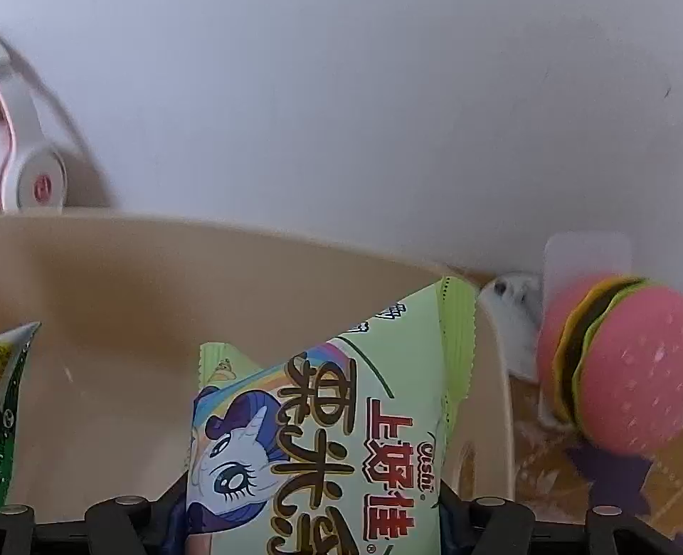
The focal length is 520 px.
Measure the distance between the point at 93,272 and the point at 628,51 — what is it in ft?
1.036

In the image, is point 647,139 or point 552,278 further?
point 552,278

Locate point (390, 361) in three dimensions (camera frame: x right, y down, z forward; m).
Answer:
(0.010, 0.017, 0.106)

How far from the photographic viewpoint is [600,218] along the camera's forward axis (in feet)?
1.044

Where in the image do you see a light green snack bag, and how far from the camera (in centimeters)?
[336, 447], 9.6 centimeters

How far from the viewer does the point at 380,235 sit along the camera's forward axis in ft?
1.162

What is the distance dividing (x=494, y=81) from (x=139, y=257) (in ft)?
0.689

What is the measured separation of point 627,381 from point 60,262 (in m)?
0.298

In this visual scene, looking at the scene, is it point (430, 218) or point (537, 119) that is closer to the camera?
point (537, 119)

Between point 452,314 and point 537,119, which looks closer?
point 452,314

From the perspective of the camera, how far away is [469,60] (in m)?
0.264

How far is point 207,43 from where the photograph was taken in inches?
10.72

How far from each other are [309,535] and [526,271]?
310 mm

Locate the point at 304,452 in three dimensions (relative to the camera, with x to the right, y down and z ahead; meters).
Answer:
(-0.007, 0.032, 0.095)

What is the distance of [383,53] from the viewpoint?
0.881ft

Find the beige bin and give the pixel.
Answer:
(144, 297)

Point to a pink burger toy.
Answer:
(628,368)

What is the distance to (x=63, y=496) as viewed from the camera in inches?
9.84

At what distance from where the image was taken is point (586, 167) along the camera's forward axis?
29.5cm

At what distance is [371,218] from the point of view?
34.5 centimetres
